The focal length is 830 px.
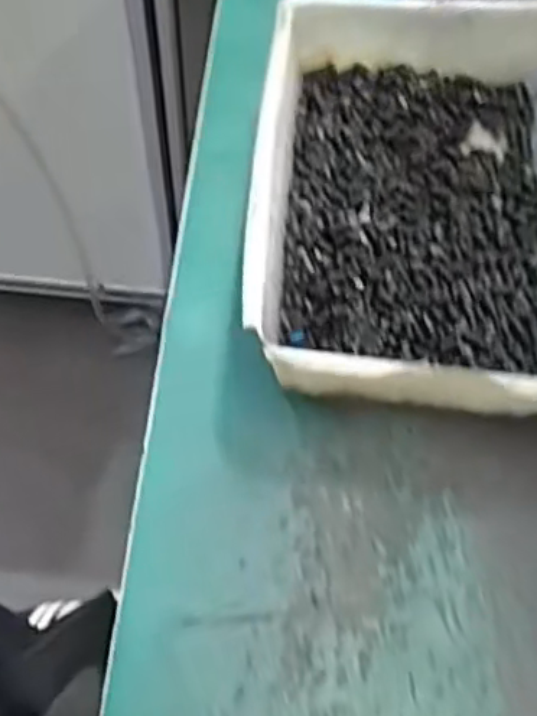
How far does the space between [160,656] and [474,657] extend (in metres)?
0.115

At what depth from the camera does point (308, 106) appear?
40.0 cm

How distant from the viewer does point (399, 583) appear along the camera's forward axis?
320mm

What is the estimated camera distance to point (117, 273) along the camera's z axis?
1074 mm

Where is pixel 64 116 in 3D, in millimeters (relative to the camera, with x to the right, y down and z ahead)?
(-213, -252, 848)

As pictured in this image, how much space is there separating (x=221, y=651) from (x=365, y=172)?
219mm

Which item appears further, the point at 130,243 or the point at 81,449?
the point at 81,449

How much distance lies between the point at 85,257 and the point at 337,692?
2.751 ft

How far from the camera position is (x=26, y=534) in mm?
1236

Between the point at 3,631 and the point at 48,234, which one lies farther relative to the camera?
the point at 48,234

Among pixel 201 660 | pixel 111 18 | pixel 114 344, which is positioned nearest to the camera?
pixel 201 660

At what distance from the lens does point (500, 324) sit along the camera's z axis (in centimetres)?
35.6

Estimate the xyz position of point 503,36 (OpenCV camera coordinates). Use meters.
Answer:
(0.109, -0.150, 0.397)

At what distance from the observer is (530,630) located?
1.028 ft

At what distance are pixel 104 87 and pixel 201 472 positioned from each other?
22.19 inches

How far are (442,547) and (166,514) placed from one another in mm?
109

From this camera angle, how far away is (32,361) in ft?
3.893

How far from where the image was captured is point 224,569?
0.322 m

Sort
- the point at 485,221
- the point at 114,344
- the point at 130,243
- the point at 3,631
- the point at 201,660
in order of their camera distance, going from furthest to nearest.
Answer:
the point at 114,344 > the point at 130,243 > the point at 3,631 > the point at 485,221 > the point at 201,660

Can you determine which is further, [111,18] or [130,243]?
[130,243]

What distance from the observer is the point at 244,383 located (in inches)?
13.81

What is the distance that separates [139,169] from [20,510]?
1.970 ft

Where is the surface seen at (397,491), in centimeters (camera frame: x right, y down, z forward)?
(5.2, 5.4, 33.8)
